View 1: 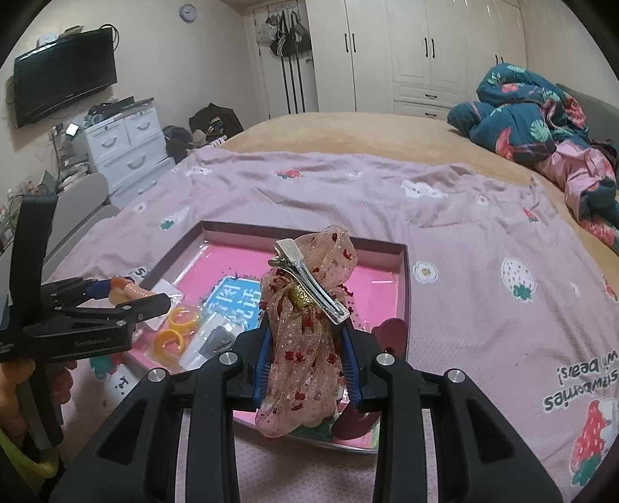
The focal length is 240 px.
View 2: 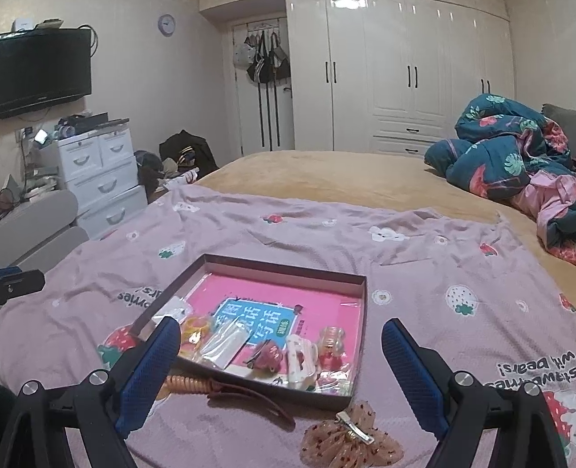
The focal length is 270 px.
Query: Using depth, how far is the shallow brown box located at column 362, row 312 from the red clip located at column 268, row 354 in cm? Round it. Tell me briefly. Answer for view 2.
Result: 15 cm or so.
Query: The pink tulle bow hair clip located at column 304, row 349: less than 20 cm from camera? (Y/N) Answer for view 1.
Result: Y
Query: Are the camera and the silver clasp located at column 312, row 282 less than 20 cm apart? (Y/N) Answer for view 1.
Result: Y
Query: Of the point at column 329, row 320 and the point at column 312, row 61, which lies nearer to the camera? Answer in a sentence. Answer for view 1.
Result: Pretty sure it's the point at column 329, row 320.
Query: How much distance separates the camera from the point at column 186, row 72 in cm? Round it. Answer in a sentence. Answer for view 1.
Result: It's about 156 cm away.
